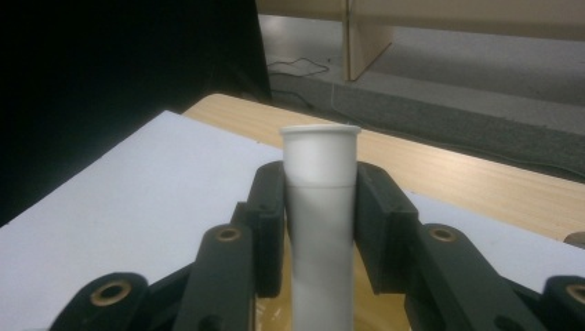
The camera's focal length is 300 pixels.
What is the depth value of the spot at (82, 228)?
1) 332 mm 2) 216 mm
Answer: 1)
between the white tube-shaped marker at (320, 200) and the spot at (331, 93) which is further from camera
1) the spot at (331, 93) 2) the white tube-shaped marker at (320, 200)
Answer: 1)
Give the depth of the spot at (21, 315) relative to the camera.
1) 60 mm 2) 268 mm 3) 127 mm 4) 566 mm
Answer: 2)
